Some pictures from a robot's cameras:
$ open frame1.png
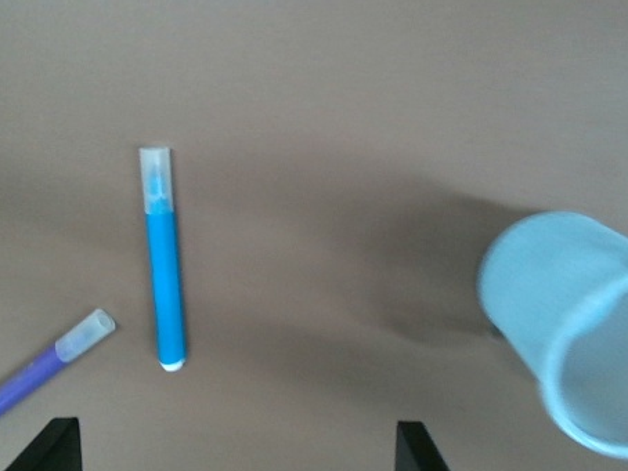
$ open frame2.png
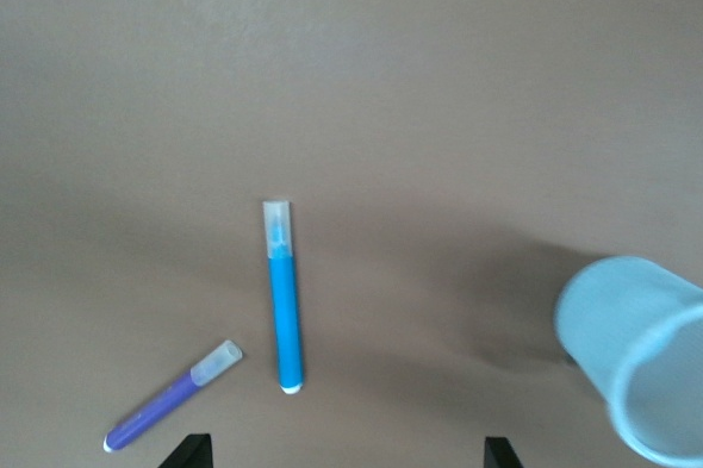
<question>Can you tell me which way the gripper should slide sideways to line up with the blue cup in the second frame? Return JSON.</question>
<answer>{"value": "right"}</answer>
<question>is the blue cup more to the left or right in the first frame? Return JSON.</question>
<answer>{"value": "right"}</answer>
